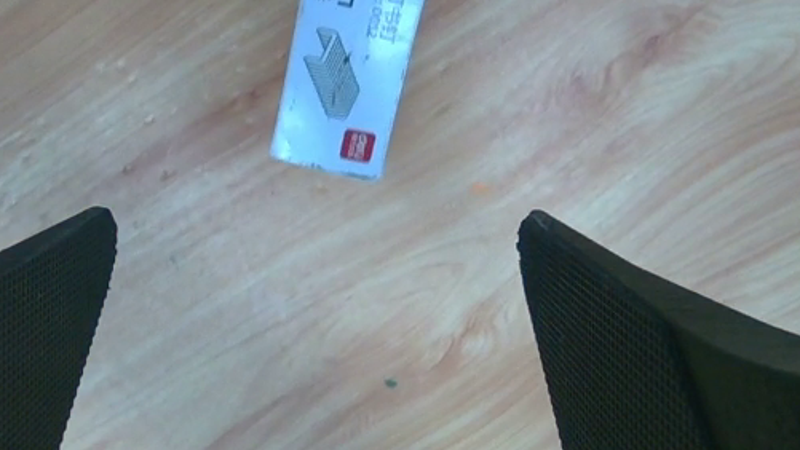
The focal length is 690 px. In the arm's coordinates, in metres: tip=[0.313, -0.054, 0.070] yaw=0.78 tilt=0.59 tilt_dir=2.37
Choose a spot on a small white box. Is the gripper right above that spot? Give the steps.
Small white box: pixel (360, 10)
Spot straight below the gripper: (322, 167)
Offset right in the image ≈ 0.010 m
Offset up in the image ≈ 0.041 m
Image right, in the arm's axes = (cos(yaw), sin(yaw)) = (cos(0.78), sin(0.78)) = (0.711, 0.703)
Image up, in the arm's axes = (-sin(yaw), cos(yaw)) = (-0.703, 0.711)
Move = offset right × image right + offset up × image up = 0.010 × (0.711, 0.703) + 0.041 × (-0.703, 0.711) = (-0.022, 0.036) m
Goal = tip + move = (0.313, -0.054) + (-0.022, 0.036) = (0.291, -0.018) m
Distance to move = √((-0.022)² + 0.036²) = 0.042 m
Lined up (within 0.02 m)? 0.042 ≥ 0.02, so no
